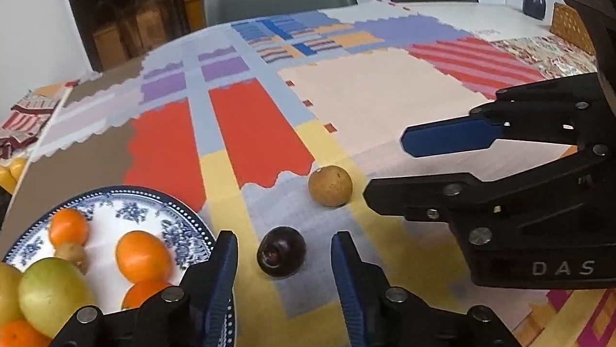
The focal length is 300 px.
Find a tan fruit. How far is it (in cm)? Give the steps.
Location: (329, 182)
Edge pixels: (308, 186), (352, 186)
Span in the image = 352 − 308 = 44 px
Real span ≈ 2.8 cm
Depth = focal length × real span / span in the image = 300 × 2.8 / 44 = 19.1 cm
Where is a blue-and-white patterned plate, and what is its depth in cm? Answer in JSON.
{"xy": [114, 211], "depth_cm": 19.6}
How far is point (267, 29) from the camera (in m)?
0.511
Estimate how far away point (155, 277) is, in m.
0.143
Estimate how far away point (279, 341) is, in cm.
13.0
